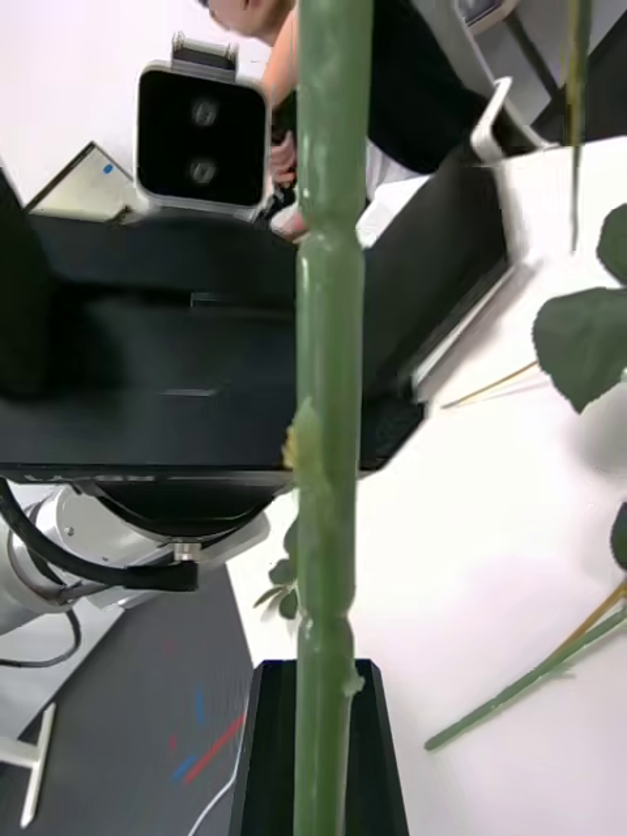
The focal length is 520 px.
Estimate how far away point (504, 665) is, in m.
0.347
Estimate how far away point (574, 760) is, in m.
0.288
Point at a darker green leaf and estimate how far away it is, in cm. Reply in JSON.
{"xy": [584, 346], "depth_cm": 35.8}
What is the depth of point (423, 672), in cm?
39.0
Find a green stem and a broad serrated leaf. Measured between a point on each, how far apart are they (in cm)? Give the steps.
Green stem: at (555, 660), depth ≈ 32.4 cm
Broad serrated leaf: at (284, 570), depth ≈ 59.1 cm
Gap in the image plane ≈ 18.6 cm
Depth gap = 59.1 - 32.4 = 26.7 cm
Distance = √(gap in the image plane² + depth gap²) = √(18.6² + 26.7²) = 32.5 cm
